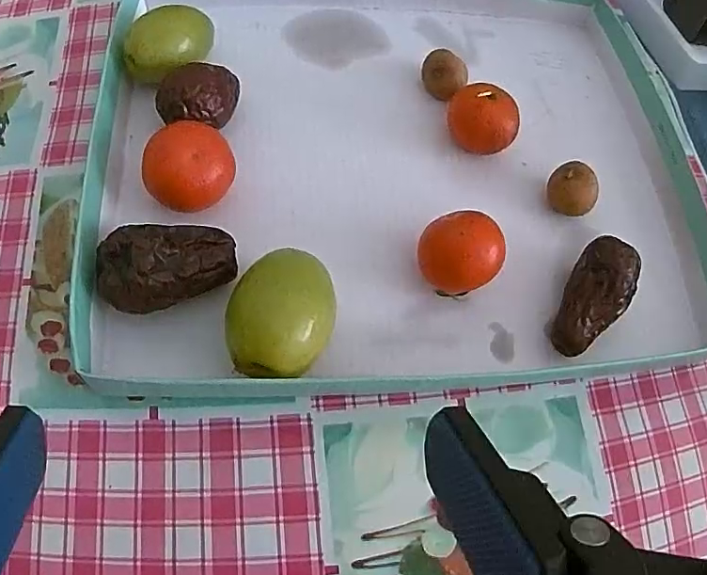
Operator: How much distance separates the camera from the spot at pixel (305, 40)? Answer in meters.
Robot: The spot at pixel (305, 40) sits about 0.296 m away.
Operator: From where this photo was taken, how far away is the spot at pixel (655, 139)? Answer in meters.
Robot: The depth is 0.288 m.
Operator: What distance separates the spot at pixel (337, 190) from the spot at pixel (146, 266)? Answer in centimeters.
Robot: 9.7 cm
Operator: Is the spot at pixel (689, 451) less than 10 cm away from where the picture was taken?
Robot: No
